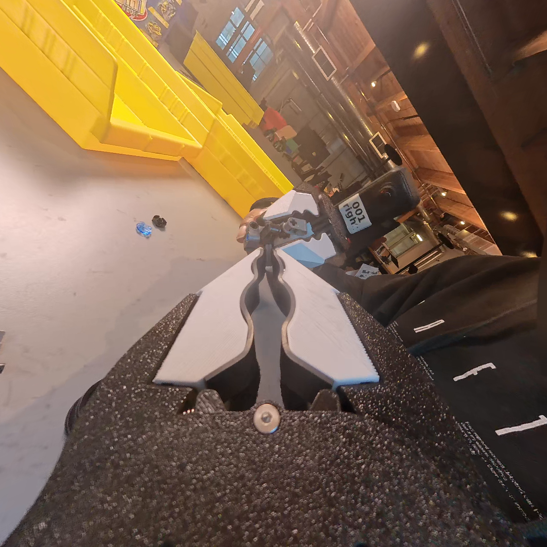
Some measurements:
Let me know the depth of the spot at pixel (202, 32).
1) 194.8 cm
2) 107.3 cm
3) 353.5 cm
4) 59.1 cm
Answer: 3)
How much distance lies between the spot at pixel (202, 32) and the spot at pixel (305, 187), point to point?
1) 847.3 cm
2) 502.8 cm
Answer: 2)
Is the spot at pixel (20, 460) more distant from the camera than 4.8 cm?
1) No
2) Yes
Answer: 2)
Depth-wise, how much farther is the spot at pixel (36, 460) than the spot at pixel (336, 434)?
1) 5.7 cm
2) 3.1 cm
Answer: 1)
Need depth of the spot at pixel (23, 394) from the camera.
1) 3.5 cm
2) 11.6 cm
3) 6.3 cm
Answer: 2)
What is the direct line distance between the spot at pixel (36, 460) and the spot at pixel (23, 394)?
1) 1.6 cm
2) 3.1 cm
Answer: 2)
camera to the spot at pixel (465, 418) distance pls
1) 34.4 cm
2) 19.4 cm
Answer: 2)
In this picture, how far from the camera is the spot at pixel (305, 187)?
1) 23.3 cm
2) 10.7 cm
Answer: 1)
